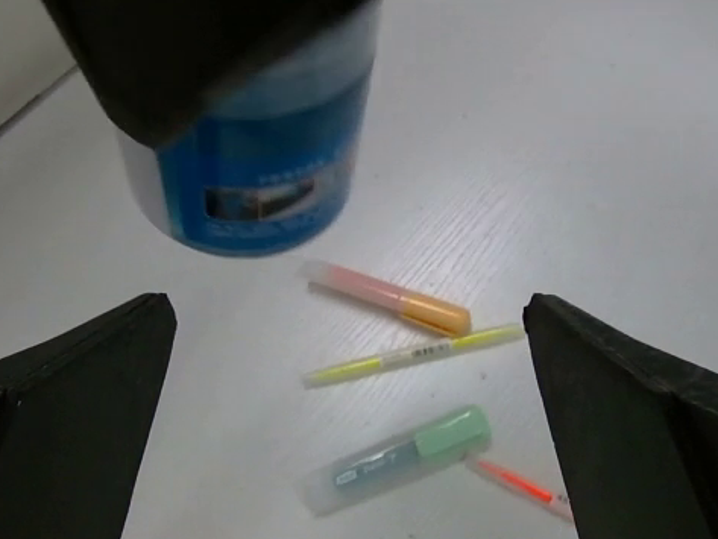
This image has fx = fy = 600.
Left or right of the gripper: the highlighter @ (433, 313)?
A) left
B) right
B) right
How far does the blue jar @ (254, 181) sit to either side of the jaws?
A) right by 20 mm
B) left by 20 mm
B) left by 20 mm
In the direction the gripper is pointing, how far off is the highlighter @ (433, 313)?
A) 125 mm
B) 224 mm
A) 125 mm
